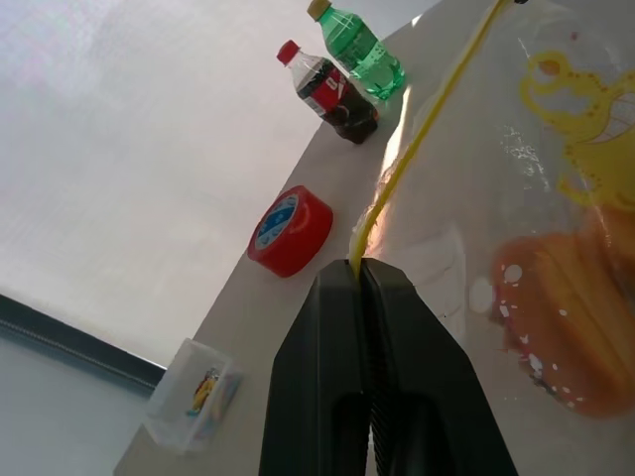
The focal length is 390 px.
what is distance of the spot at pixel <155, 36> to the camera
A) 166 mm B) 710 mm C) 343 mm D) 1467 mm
B
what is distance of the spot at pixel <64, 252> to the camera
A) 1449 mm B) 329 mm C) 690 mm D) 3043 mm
C
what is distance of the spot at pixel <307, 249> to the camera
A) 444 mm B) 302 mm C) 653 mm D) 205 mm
A
